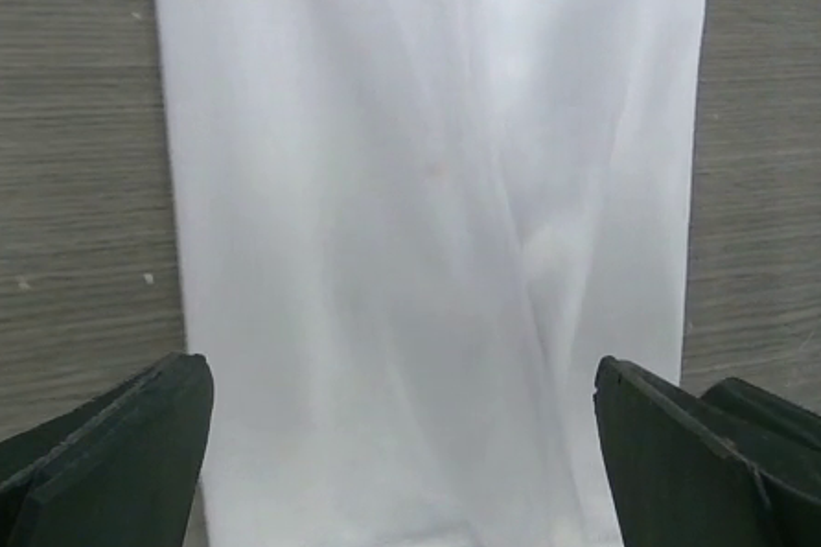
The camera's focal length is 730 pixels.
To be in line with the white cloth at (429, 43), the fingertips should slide 9 mm right.
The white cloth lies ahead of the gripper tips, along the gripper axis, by 138 mm.
